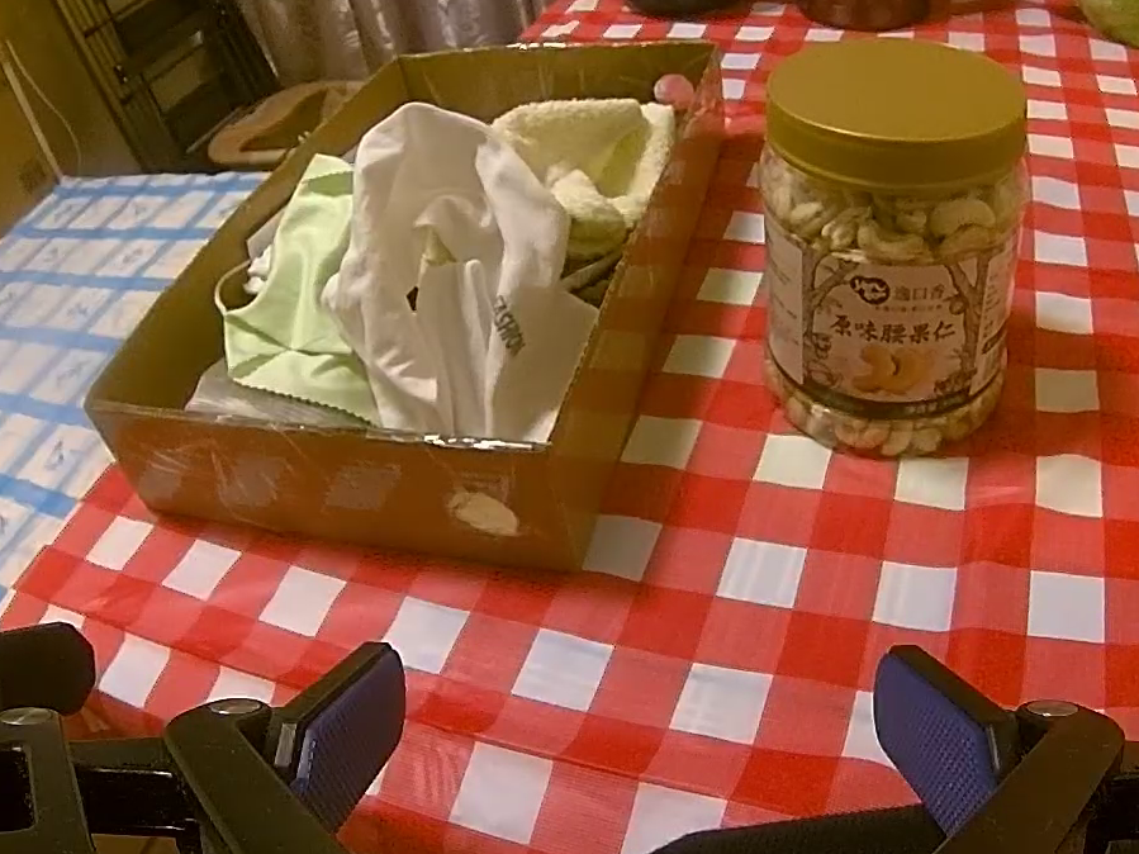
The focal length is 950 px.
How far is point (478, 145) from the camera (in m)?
0.36
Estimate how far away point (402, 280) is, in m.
0.35
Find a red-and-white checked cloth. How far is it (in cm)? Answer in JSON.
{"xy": [645, 697], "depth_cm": 29.9}
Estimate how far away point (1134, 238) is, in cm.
43.6
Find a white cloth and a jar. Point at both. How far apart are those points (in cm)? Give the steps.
White cloth: at (455, 222), depth ~ 36.8 cm
Jar: at (892, 160), depth ~ 28.1 cm
Offset in the image plane ~ 15.2 cm
Depth offset = 36.8 - 28.1 = 8.7 cm
Total distance = sqrt(offset in the image plane**2 + depth offset**2) = sqrt(15.2**2 + 8.7**2) = 17.5 cm
